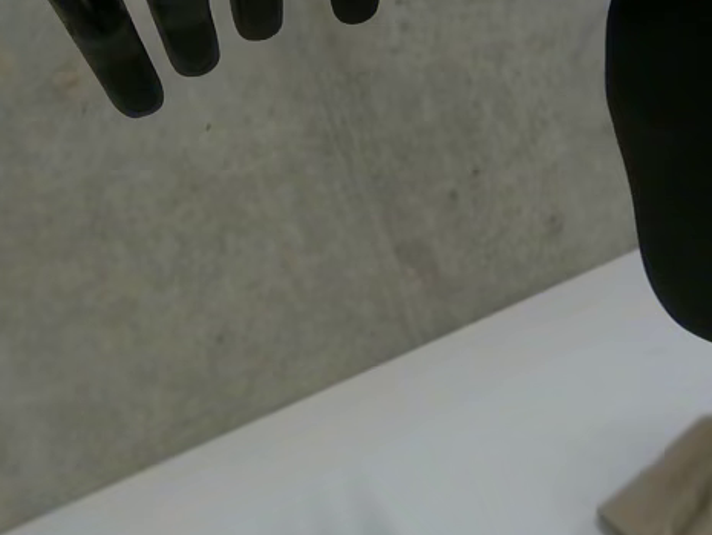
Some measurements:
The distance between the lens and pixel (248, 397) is 682 millimeters.
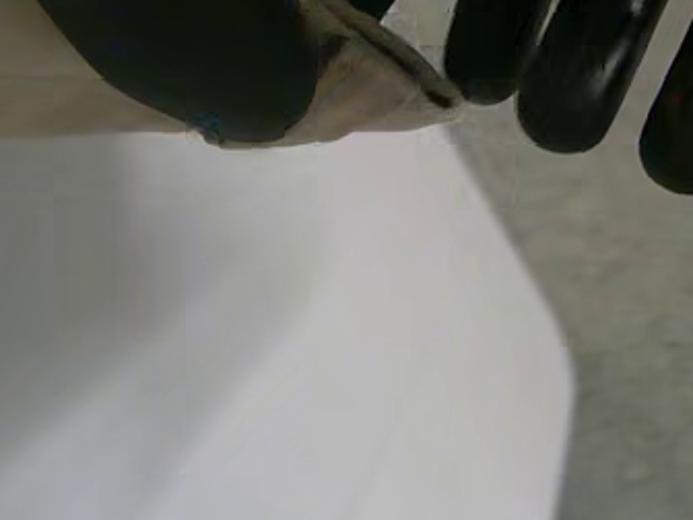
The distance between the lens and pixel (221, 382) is 286 millimeters.
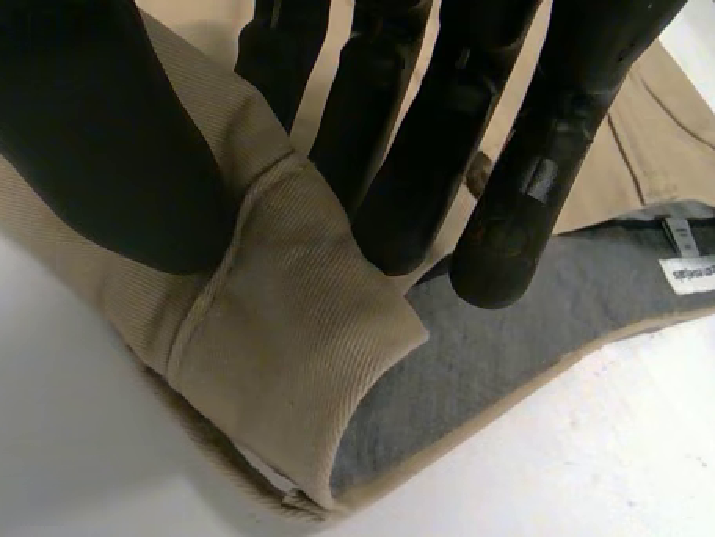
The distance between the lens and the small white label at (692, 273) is 286 millimeters.
